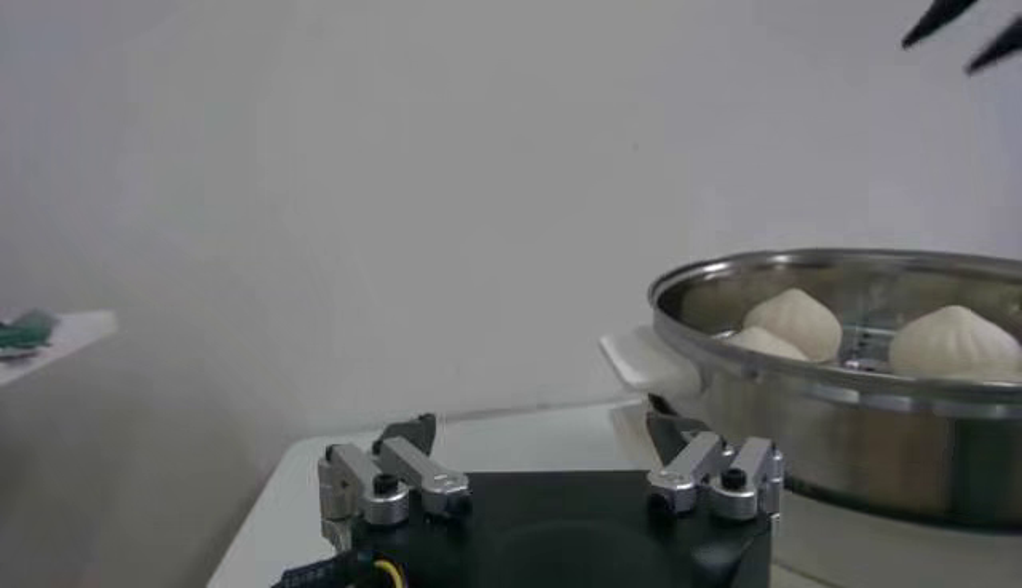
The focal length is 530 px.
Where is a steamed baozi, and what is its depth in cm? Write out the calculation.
Pixel: (792, 315)
Edges: (760, 302), (840, 342)
Apparent size = √((840 - 760)² + (342 - 302)²) = 89 px
Real size ≈ 7.1 cm
Distance from the camera = focal length · real size / apparent size = 530 · 7.1 / 89 = 42.3 cm
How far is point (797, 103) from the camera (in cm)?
63.3
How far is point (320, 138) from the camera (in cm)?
59.8
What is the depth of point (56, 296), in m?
0.618
